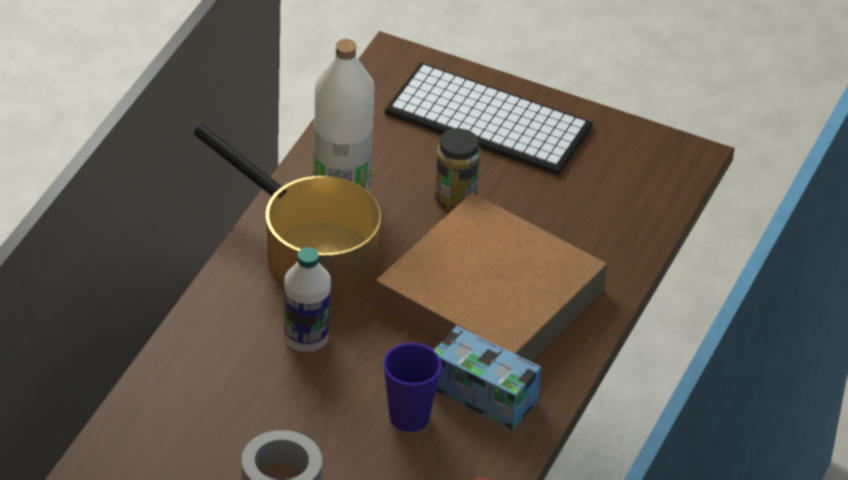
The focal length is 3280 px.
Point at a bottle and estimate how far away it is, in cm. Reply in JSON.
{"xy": [307, 303], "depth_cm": 470.5}
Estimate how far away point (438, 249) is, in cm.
486.0
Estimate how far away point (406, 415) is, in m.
4.636
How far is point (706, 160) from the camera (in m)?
5.110
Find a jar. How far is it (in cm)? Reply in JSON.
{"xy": [456, 167], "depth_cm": 493.4}
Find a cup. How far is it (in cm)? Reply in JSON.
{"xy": [411, 385], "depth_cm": 458.1}
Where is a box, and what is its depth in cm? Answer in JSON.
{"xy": [491, 280], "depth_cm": 481.7}
